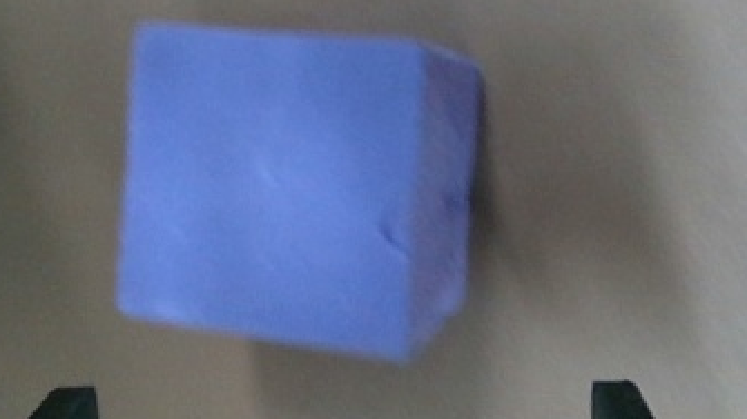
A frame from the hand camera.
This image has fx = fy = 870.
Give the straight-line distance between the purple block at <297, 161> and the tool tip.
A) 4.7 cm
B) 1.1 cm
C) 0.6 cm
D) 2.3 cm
A
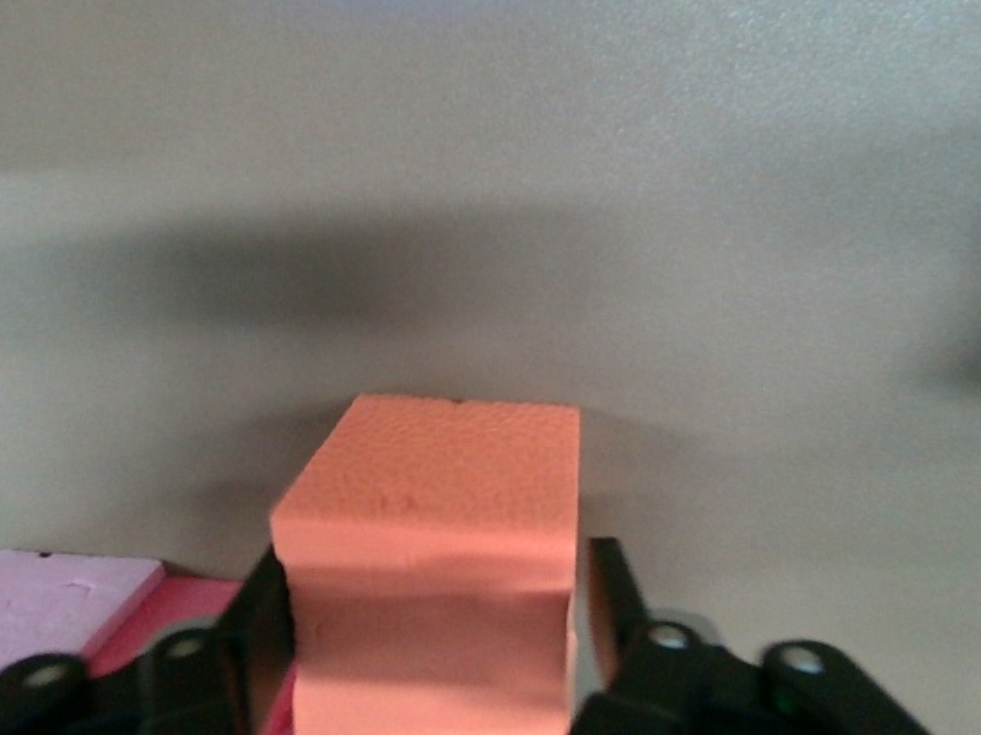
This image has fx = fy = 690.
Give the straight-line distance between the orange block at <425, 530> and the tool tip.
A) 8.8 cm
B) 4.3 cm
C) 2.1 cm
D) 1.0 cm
B
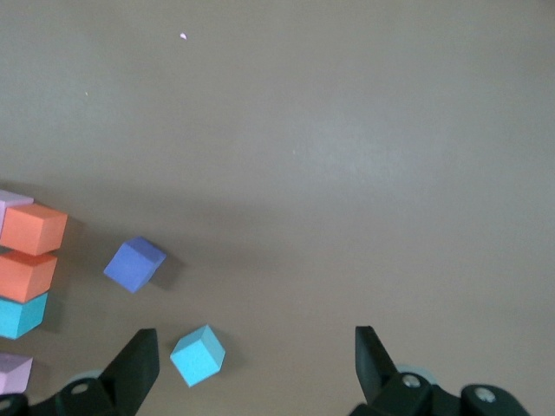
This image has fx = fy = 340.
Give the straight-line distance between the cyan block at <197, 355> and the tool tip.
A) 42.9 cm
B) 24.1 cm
A
